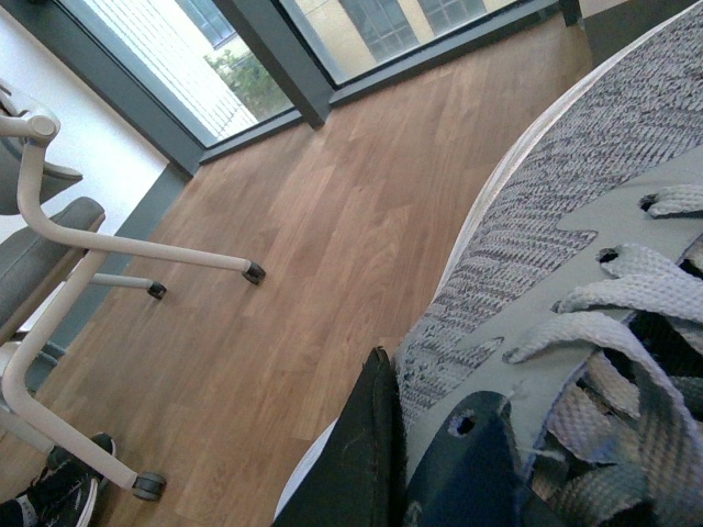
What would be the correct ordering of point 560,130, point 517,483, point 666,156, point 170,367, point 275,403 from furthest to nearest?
point 170,367, point 275,403, point 560,130, point 666,156, point 517,483

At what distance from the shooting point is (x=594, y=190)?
9.1 centimetres

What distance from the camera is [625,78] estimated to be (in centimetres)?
11.2

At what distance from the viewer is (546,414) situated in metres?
0.066

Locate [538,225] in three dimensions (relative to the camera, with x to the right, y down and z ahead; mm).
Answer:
(40, -10, 94)

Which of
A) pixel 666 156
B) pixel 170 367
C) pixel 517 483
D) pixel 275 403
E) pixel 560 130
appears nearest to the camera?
pixel 517 483

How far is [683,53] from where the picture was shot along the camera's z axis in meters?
0.105

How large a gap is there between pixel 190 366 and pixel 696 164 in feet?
3.627

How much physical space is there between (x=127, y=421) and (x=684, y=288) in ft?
3.973

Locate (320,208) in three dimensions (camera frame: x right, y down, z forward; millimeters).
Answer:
(-83, -165, 1171)

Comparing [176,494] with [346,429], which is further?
[176,494]

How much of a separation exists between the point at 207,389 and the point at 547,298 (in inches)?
39.00

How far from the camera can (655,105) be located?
0.098 meters

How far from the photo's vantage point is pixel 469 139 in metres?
0.965

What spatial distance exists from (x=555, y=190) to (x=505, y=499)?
70 mm

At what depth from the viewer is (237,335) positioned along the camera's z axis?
1.028 metres

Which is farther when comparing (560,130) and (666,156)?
(560,130)

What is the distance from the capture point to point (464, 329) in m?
0.086

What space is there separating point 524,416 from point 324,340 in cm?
79.1

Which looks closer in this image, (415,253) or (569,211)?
(569,211)

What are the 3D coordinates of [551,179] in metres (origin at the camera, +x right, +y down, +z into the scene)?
(0.048, -0.021, 0.103)

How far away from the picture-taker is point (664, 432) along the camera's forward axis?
0.228ft

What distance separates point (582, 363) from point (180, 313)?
129.9 cm
